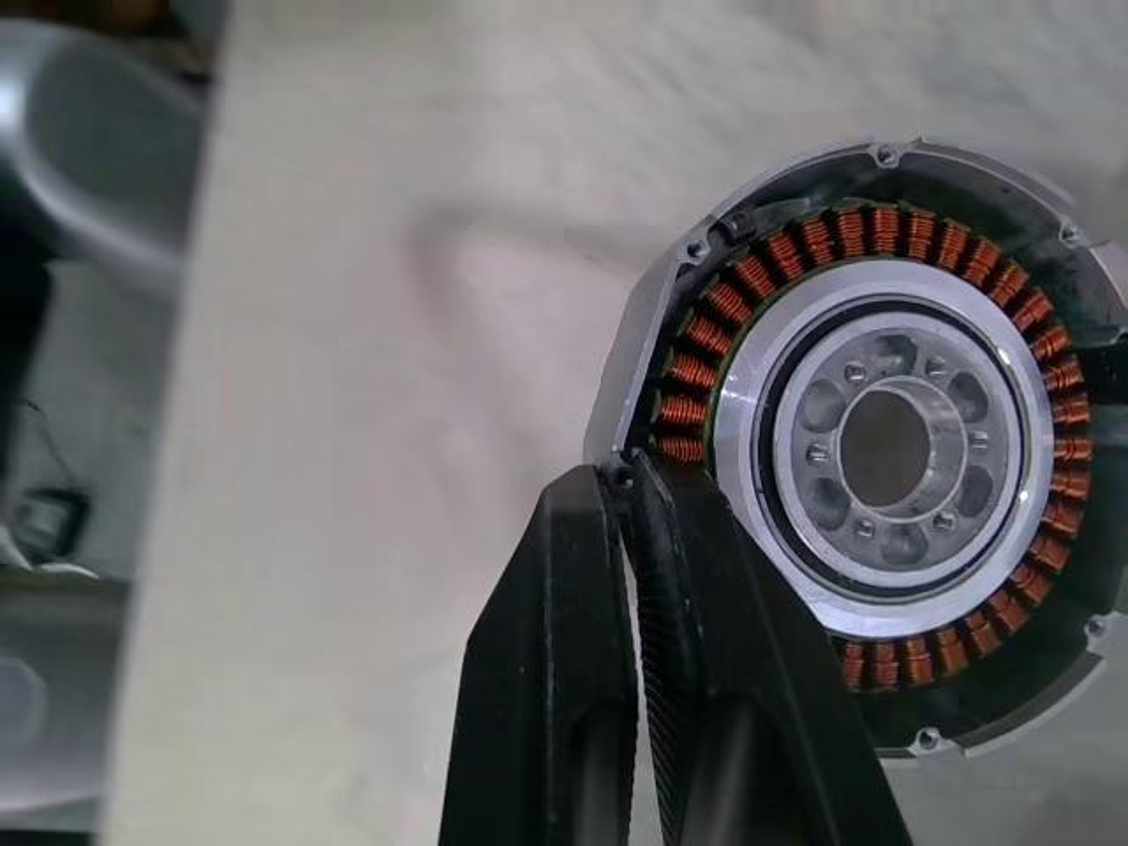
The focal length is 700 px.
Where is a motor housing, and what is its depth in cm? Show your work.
Location: (880, 452)
Edges: (713, 215), (1116, 612)
Apparent size = sqrt((1116 - 713)^2 + (612 - 215)^2) = 566 px
True size ≈ 8.7 cm
Depth = focal length * true size / apparent size = 700 * 8.7 / 566 = 10.8 cm
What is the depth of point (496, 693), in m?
0.06
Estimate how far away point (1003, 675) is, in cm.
10.7
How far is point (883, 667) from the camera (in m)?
0.10
